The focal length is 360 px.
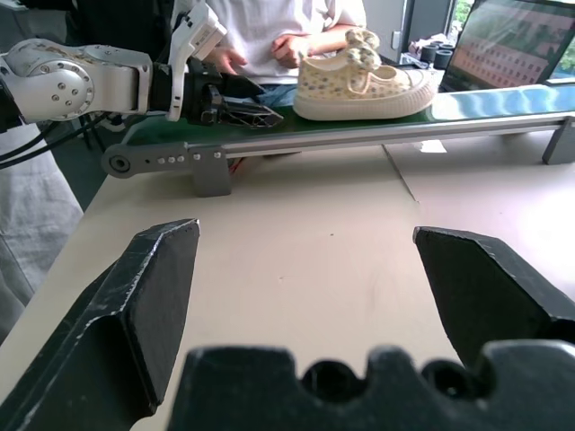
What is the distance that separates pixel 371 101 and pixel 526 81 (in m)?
0.388

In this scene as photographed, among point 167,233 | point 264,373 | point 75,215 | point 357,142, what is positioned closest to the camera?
point 264,373

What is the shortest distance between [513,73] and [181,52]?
581 millimetres

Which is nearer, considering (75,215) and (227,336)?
(227,336)

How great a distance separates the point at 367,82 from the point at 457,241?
314mm

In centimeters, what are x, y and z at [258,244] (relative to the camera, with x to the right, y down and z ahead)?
(-2.6, 3.1, 34.7)

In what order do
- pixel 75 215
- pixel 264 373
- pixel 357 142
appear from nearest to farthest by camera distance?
1. pixel 264 373
2. pixel 357 142
3. pixel 75 215

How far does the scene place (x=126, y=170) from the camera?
35.9 cm

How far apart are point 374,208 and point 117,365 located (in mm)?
345

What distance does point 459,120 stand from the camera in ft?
1.237

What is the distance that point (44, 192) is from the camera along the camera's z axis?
609 millimetres

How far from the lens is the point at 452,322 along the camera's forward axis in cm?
8.5

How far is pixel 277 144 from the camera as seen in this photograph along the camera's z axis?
361 mm

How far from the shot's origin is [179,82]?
330mm

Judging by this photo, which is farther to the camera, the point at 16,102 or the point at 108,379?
the point at 16,102

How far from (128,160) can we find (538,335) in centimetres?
35.8

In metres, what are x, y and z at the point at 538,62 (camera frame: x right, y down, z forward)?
(0.404, -0.241, 0.564)

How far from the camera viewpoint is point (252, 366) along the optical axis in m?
0.046

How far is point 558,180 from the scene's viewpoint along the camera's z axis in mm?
394

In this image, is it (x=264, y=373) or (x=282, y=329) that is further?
(x=282, y=329)

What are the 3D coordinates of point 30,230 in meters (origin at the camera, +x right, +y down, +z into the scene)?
(-0.449, 0.030, 0.617)

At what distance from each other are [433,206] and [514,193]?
0.303 ft

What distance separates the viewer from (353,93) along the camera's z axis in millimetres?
364
